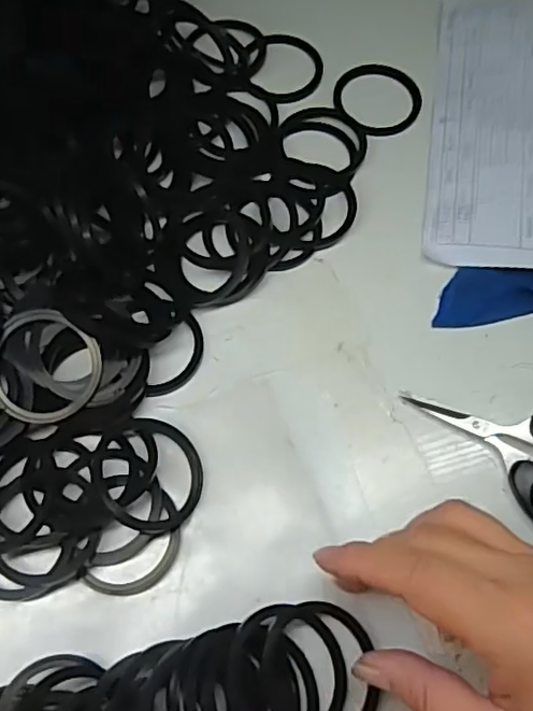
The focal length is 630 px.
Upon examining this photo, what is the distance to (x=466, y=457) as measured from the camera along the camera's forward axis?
1.083 ft

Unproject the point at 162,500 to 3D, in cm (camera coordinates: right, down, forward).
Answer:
(-5.1, 7.2, 30.9)

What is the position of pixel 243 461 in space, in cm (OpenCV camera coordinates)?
(-1.2, 5.5, 32.3)

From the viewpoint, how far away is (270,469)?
1.057 feet

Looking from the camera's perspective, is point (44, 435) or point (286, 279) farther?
point (286, 279)

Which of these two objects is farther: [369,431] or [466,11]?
[466,11]

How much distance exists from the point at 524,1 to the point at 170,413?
36.0cm

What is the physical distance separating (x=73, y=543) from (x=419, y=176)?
29.0cm

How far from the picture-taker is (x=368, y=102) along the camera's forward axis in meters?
0.42

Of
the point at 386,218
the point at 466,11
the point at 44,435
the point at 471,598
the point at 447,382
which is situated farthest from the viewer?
the point at 466,11

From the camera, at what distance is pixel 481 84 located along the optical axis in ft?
1.37

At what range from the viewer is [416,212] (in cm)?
38.5

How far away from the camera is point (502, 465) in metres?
0.33

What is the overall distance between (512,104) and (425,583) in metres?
0.32

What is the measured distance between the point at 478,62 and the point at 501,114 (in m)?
0.04

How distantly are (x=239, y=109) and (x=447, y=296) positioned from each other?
0.568 feet

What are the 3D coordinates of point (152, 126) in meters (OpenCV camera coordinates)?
(-0.071, -0.140, 0.389)

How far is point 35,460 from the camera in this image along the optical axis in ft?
1.02

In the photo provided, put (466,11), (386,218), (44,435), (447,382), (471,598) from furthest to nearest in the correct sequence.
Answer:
1. (466,11)
2. (386,218)
3. (447,382)
4. (44,435)
5. (471,598)

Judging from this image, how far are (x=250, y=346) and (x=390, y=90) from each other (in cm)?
20.3

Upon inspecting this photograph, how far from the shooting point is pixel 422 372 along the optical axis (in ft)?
1.14

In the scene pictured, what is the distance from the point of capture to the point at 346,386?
1.124 feet
